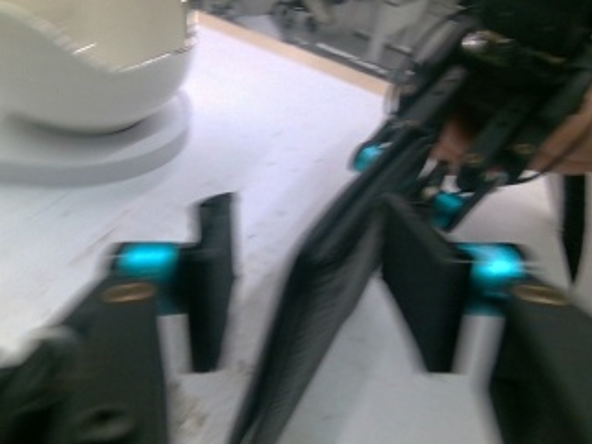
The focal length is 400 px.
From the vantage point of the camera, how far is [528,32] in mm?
181

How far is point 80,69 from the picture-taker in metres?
0.193

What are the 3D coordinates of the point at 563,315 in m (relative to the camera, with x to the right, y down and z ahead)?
(0.040, 0.014, 0.063)

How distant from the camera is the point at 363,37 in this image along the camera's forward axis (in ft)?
9.305

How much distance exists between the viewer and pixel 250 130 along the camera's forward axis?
1.080 ft

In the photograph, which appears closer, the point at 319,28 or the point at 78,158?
the point at 78,158

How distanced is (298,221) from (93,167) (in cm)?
12.7

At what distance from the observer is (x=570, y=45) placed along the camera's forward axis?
0.180 metres

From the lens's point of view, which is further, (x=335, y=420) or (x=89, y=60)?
(x=89, y=60)

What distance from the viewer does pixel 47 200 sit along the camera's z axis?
213 mm

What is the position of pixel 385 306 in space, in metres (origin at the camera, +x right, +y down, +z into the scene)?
(0.048, 0.046, 0.221)

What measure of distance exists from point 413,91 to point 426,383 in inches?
5.53

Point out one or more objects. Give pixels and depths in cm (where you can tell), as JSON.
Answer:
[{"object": "pouch", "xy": [317, 296]}, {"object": "bowl", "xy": [67, 63], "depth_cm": 19.0}]

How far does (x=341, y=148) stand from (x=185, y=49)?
15.4 centimetres

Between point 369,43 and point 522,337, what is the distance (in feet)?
9.919

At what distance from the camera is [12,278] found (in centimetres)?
17.3

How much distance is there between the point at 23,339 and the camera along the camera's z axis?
15.4 centimetres

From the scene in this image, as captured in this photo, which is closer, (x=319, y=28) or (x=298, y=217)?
(x=298, y=217)
